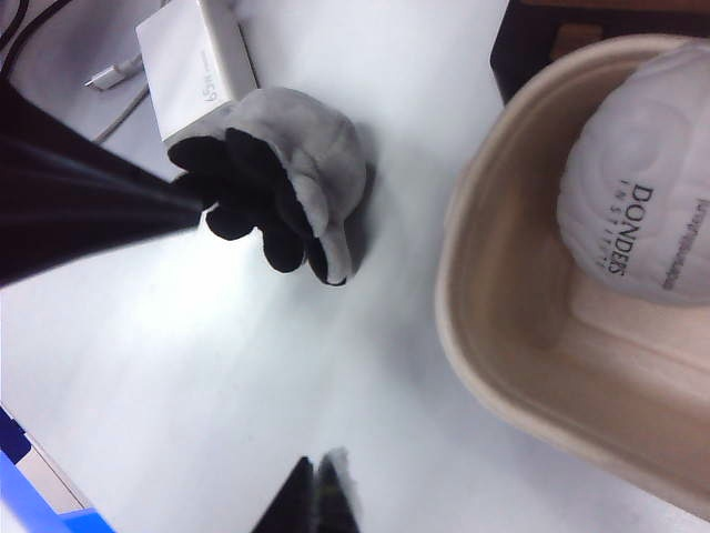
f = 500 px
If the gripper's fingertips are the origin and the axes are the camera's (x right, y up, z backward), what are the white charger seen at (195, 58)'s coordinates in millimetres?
(-67, 132, -138)
